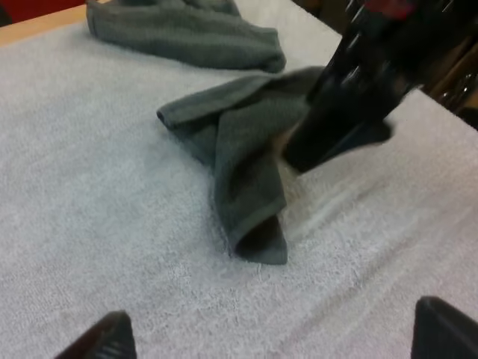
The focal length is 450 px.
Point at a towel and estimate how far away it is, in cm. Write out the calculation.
Location: (199, 33)
Edge pixels: (88, 24), (277, 38)
Size in pixels = √((277 - 88)² + (38 - 24)²) = 190 px
Physical size ≈ 23.9 cm
Distance from the camera = focal length × physical size / size in pixels = 450 × 23.9 / 190 = 56.6 cm
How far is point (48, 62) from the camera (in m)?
0.513
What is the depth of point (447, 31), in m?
0.272
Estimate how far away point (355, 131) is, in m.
0.322
